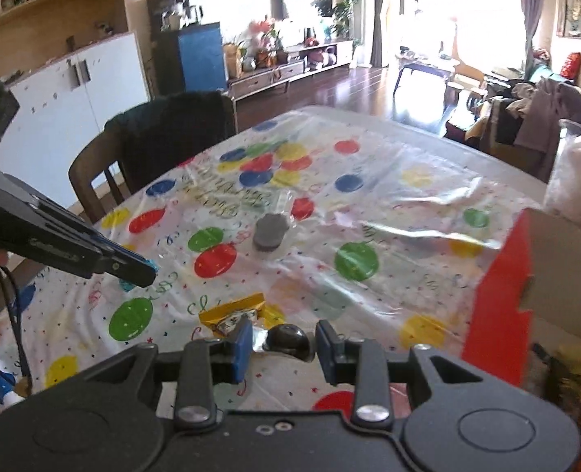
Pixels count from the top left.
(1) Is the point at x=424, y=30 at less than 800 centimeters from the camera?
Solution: yes
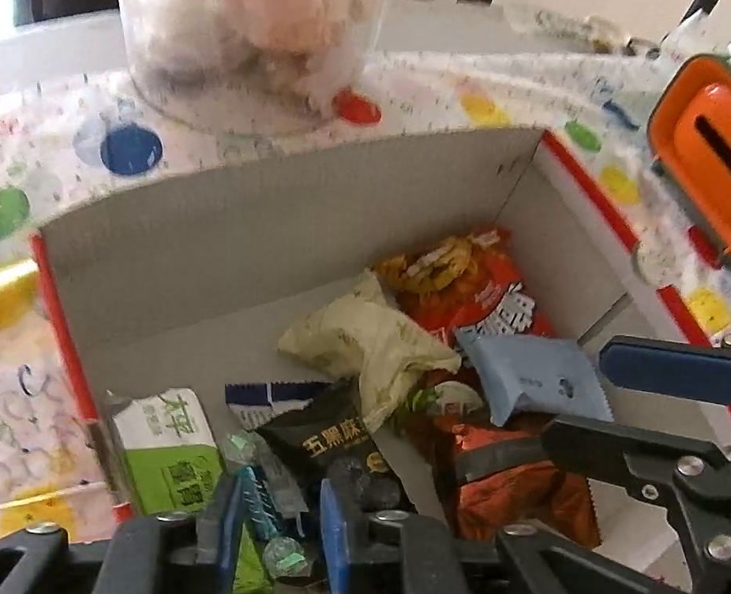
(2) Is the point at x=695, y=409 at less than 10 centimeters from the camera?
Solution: no
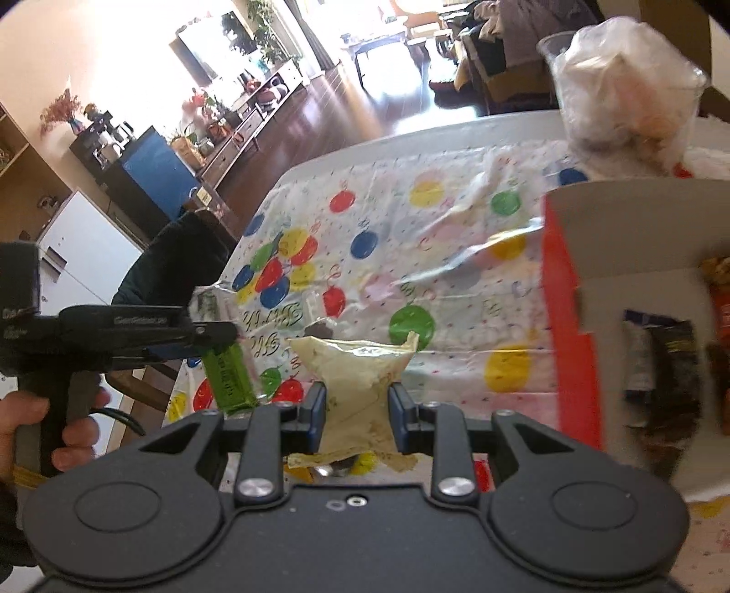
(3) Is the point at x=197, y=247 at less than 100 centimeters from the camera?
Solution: yes
